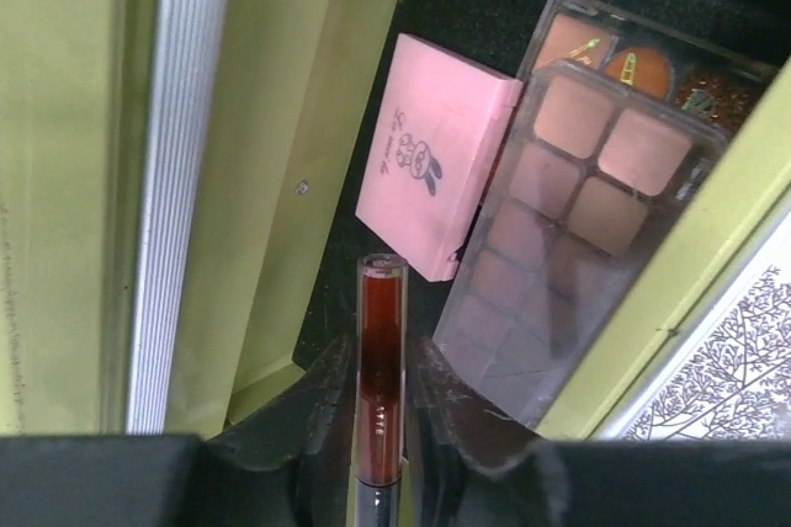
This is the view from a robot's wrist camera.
Of two statements, 'the eyeshadow palette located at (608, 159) is left of the centre' and 'the eyeshadow palette is right of the centre', which is true, the second or the first? the second
Suppose the pink compact was accidentally set down in the eyeshadow palette's spot. To return it, should it go right or left in this view? left
